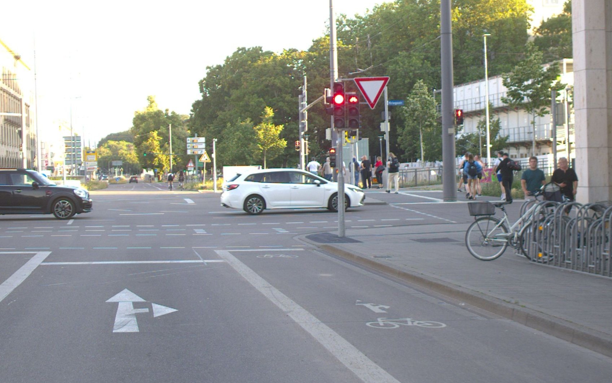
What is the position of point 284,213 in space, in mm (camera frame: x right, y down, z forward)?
(-671, 687, 39399)

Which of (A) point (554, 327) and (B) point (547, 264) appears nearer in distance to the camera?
(A) point (554, 327)

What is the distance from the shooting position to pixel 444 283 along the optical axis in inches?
645

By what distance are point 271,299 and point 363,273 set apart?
418 centimetres

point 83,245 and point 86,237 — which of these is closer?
point 83,245

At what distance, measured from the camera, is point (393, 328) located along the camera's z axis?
1232cm

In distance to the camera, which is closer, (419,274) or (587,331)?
(587,331)

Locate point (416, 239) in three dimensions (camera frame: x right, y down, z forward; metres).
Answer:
(2.44, 1.06, 27.39)

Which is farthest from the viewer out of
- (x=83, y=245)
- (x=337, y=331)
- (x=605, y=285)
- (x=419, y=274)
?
(x=83, y=245)

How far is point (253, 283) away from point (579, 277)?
15.1 ft

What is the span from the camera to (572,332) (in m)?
11.4

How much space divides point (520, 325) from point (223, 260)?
34.1ft

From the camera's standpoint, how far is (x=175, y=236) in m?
29.9

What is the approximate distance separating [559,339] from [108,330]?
4352 mm

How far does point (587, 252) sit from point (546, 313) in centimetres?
542

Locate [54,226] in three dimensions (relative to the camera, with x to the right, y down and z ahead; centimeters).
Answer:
(-698, 96, 3429)

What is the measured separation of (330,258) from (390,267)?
9.72ft

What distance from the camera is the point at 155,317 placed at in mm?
13230

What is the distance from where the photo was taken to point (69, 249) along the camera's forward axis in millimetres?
25507

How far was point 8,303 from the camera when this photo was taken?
14776mm

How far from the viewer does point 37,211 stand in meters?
38.3

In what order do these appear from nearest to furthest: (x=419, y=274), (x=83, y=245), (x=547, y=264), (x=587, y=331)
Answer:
(x=587, y=331) < (x=419, y=274) < (x=547, y=264) < (x=83, y=245)

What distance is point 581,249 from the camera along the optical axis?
20.0 metres
